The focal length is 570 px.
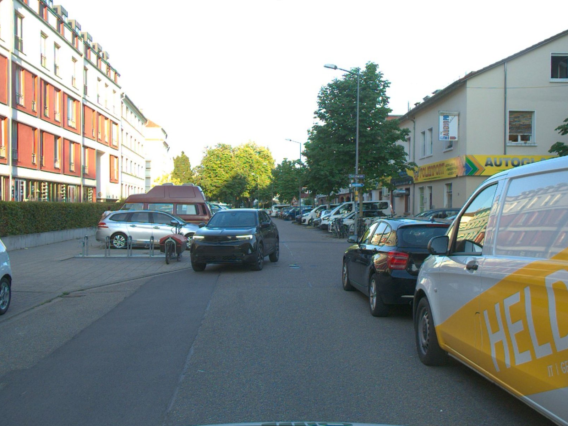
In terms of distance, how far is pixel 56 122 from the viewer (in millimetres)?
43952

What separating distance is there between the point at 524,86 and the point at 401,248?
2567 cm

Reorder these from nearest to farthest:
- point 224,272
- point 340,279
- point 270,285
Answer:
point 270,285 < point 340,279 < point 224,272

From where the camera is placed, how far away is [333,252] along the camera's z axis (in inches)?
815

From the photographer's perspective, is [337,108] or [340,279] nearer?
[340,279]

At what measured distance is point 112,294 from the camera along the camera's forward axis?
36.8 ft

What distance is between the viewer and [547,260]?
142 inches

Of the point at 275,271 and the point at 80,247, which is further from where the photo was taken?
the point at 80,247

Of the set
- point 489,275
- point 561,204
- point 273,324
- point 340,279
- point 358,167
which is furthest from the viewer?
point 358,167

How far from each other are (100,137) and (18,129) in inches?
778

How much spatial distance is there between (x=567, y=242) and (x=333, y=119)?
2915 centimetres

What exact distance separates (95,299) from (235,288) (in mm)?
2698

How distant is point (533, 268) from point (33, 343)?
5.99 meters

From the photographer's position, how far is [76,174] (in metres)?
48.9

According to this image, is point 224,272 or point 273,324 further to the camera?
point 224,272

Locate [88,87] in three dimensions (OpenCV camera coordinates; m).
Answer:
(-17.89, -11.00, 52.31)

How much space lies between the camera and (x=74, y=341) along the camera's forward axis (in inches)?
282

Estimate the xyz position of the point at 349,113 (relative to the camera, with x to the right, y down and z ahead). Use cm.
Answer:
(369, -536, 3232)

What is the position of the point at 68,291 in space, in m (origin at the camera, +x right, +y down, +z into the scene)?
(-4.43, 1.55, 11.72)

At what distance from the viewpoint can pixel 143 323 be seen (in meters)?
8.07

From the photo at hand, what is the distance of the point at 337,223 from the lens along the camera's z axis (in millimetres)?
31092

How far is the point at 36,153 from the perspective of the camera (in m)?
40.1

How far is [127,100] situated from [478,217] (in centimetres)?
6709
